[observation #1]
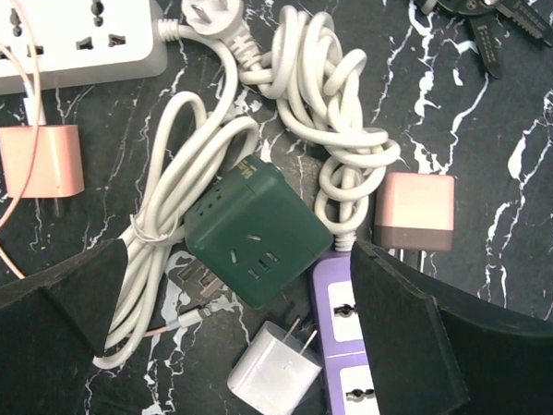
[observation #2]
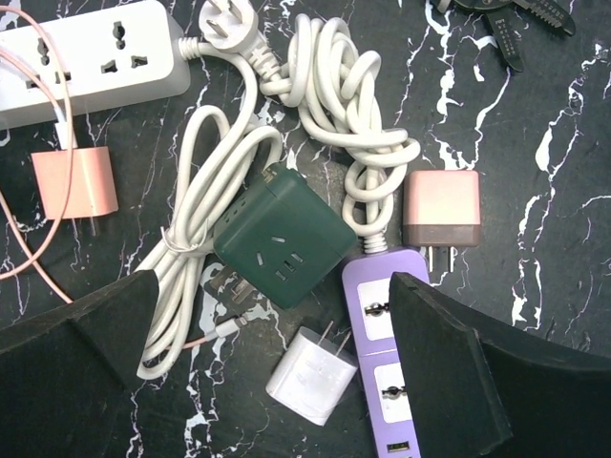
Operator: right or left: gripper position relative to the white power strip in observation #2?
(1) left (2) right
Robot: 2
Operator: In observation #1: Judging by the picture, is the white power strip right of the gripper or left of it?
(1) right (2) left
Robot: 2
